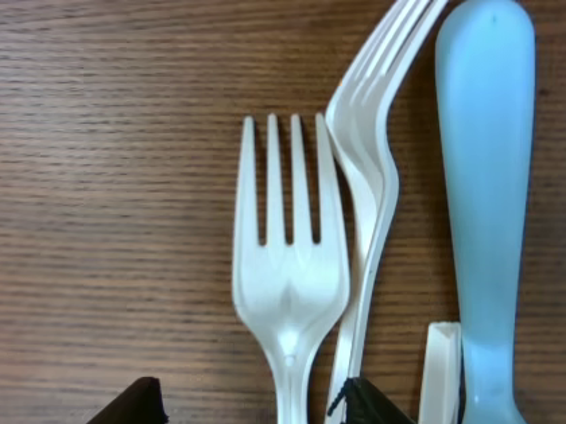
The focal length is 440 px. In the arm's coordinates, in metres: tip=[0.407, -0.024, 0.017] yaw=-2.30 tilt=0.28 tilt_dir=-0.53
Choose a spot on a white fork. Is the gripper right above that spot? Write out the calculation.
White fork: at (290, 276)
Going straight down, the gripper lands at: (257, 356)
Offset right in the picture ≈ 0.008 m
Offset up in the picture ≈ 0.023 m
Picture right, in the arm's axes = (cos(yaw), sin(yaw)) = (cos(-2.30), sin(-2.30)) = (-0.666, -0.746)
Picture up, in the arm's axes = (-sin(yaw), cos(yaw)) = (0.746, -0.666)
Move = offset right × picture right + offset up × picture up = 0.008 × (-0.666, -0.746) + 0.023 × (0.746, -0.666) = (0.012, -0.021) m
Goal = tip + move = (0.407, -0.024) + (0.012, -0.021) = (0.419, -0.045) m
Distance to move = √(0.012² + (-0.021)²) = 0.024 m
Lined up (within 0.02 m)? 0.024 ≥ 0.02, so no
